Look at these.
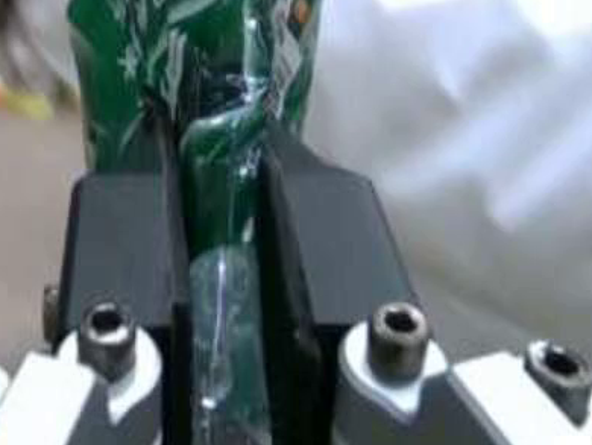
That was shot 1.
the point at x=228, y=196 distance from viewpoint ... 12.1 centimeters
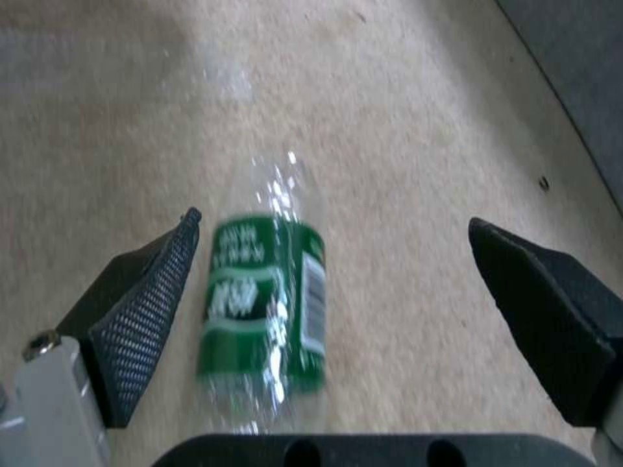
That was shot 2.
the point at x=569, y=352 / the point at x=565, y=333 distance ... 0.3 centimeters
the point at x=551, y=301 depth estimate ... 8.2 centimeters
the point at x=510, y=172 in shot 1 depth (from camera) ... 44.6 centimeters
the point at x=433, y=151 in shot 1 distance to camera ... 47.1 centimeters
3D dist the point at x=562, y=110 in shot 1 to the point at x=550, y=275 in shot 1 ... 7.0 centimeters
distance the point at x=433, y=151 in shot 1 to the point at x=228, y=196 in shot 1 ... 36.3 centimeters
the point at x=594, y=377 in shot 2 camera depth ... 7.0 centimeters
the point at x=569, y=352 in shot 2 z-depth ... 7.6 centimeters
